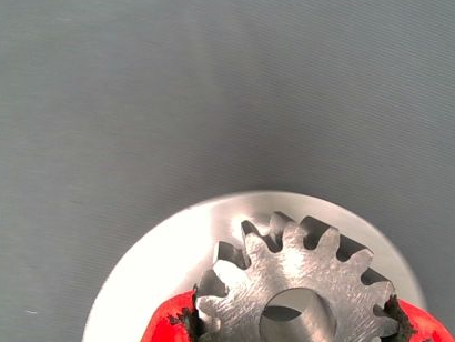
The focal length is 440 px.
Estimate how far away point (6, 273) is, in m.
0.16
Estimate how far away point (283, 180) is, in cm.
17.3
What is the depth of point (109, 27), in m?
0.15
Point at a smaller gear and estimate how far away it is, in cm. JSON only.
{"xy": [296, 321], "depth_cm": 9.6}
